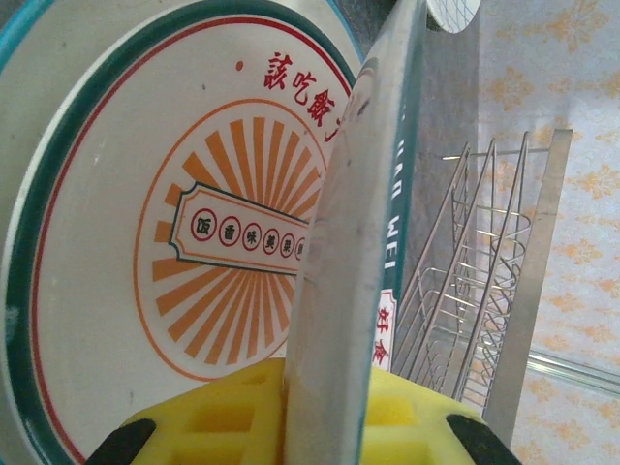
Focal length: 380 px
Operator: Is the point at x=217, y=144 nearer the camera than the point at x=554, y=418 is? (yes/no)
Robot: Yes
Operator: What's the distance to the point at x=25, y=129 from the camera position, in millimeters? Number only.
Robot: 92
Operator: The point at x=50, y=200 or the point at x=577, y=50: which one is farther away from the camera?
Robot: point at x=577, y=50
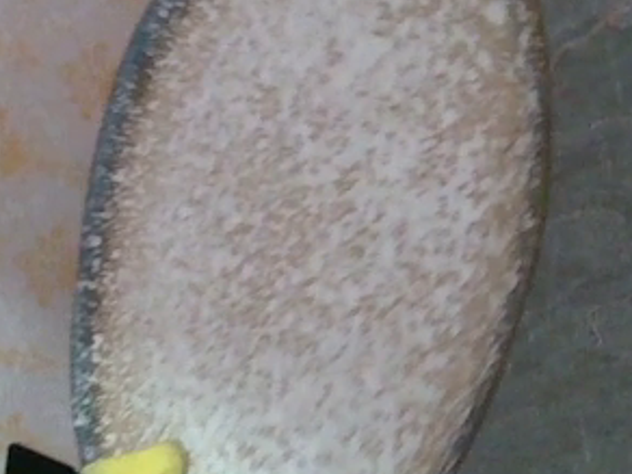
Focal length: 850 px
Operator: Is the point at x=241, y=297 nearer the camera than the point at x=113, y=262 is? (yes/no)
Robot: Yes
Operator: What's the distance to the point at x=591, y=425 from the camera position, in millimeters? Number only.
Robot: 483
Operator: The point at x=492, y=429 or the point at x=353, y=150: which one is farther away from the camera?
Robot: point at x=492, y=429
